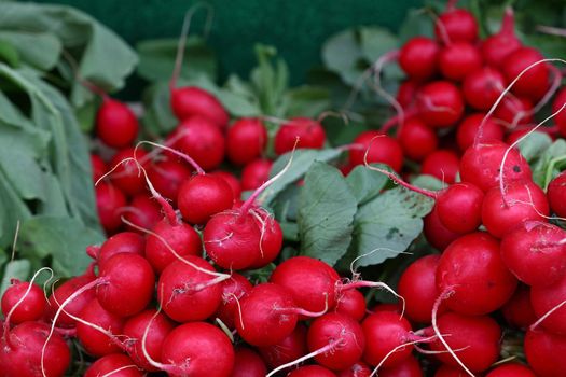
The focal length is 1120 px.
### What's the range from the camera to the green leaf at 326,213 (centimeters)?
about 51.2 cm

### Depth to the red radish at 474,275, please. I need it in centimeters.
about 44.8 cm

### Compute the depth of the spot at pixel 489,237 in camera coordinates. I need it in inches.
about 17.9 in

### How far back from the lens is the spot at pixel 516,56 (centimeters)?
about 63.0 cm

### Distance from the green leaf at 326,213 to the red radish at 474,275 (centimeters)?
about 8.8 cm

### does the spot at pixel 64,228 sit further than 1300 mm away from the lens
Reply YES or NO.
NO

